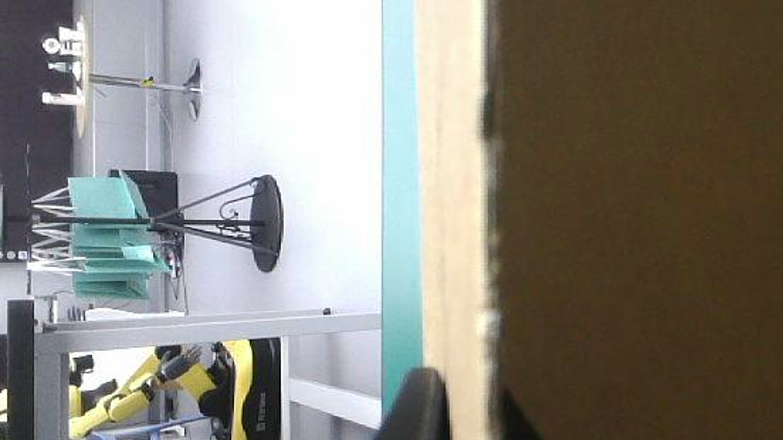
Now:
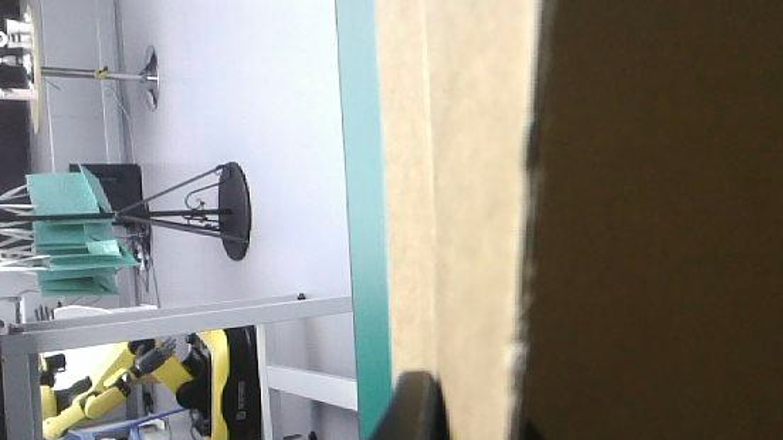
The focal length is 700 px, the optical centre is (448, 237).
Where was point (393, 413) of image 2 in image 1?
on the gripper
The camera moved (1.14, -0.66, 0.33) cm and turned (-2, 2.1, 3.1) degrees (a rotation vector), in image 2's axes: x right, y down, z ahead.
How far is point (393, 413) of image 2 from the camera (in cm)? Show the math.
In image 1: it moves with the camera, so can't triangulate
Depth by eye ≈ 9.9 cm
